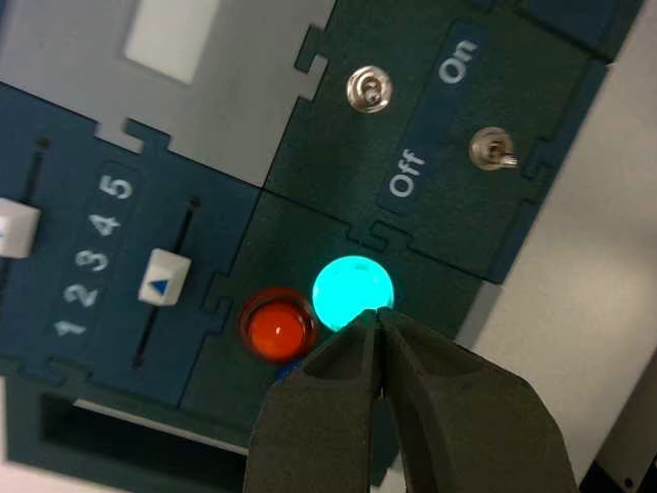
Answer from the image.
Prompt: depth from camera for the slider caps located at (165, 278)
A: 0.16 m
B: 0.08 m
C: 0.02 m
D: 0.04 m
Response: A

Prompt: Depth to the spot at (18, 305), please.
A: 0.83 m
B: 0.18 m
C: 1.80 m
D: 0.38 m
Response: B

Prompt: Guess how far the spot at (60, 173) is from the lens.
A: 0.17 m
B: 0.26 m
Response: A

Prompt: The spot at (474, 304) — depth?
A: 0.10 m
B: 0.05 m
C: 0.19 m
Response: C

Prompt: What's the depth of the spot at (533, 97) in this frame?
A: 0.28 m
B: 0.17 m
C: 0.11 m
D: 0.07 m
Response: B

Prompt: Is the distance from the camera to the spot at (64, 448) smaller than the distance from the camera to the spot at (226, 53)?
A: No
B: Yes
Response: A

Prompt: Is the camera more than 0.13 m away from the spot at (350, 35)?
A: No
B: Yes
Response: B

